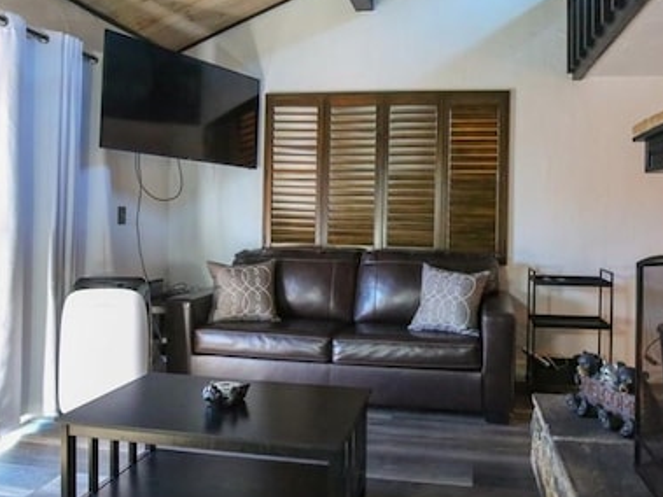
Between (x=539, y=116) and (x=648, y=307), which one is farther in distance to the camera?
(x=539, y=116)

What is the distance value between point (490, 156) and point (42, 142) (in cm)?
265

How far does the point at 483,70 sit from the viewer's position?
3509 mm

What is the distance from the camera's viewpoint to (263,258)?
3.67 meters

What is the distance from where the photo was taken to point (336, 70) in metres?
3.76

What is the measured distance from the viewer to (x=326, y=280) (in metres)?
3.51

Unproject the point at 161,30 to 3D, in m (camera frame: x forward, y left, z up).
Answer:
(3.74, 1.16, 1.52)

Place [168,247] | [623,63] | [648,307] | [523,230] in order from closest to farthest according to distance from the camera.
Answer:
[648,307], [623,63], [523,230], [168,247]

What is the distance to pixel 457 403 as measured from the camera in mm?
2812

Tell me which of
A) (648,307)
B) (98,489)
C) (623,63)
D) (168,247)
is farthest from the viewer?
(168,247)

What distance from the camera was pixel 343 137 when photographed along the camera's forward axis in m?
3.76

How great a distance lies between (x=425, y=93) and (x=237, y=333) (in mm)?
2010

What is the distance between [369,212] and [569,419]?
2.06 metres

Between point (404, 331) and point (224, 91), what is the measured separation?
77.6 inches

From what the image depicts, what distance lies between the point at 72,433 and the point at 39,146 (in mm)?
1696

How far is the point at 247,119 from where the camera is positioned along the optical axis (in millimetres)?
3812

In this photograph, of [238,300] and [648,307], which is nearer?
[648,307]

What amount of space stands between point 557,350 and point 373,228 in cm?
150

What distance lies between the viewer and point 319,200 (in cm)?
384

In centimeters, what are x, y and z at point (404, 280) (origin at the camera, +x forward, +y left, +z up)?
(336, -48, -20)

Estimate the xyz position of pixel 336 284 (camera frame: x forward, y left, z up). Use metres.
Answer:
(3.49, -0.05, -0.23)

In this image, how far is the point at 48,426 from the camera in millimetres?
2930
